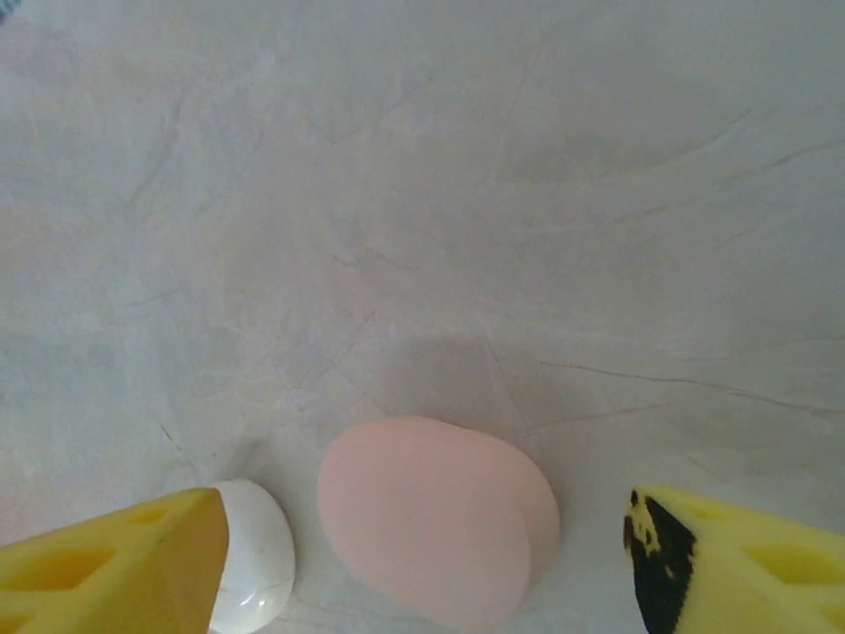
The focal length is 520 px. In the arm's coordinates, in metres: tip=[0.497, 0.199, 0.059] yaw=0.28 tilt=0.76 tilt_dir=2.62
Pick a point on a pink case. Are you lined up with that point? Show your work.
Pink case: pixel (436, 530)
Spot straight below the gripper: (475, 490)
Gap right in the image ≈ -0.009 m
Gap up in the image ≈ -0.011 m
Image right, in the arm's axes = (cos(yaw), sin(yaw)) = (cos(0.28), sin(0.28)) = (0.961, 0.276)
Image up, in the arm's axes = (-sin(yaw), cos(yaw)) = (-0.276, 0.961)
Move = gap right × image right + gap up × image up = -0.009 × (0.961, 0.276) + (-0.011) × (-0.276, 0.961) = (-0.006, -0.013) m
New position = tip + move = (0.497, 0.199) + (-0.006, -0.013) = (0.491, 0.186) m
Distance to move = √((-0.006)² + (-0.013)²) = 0.014 m
Lined up (within 0.02 m)? 0.014 < 0.02, so yes
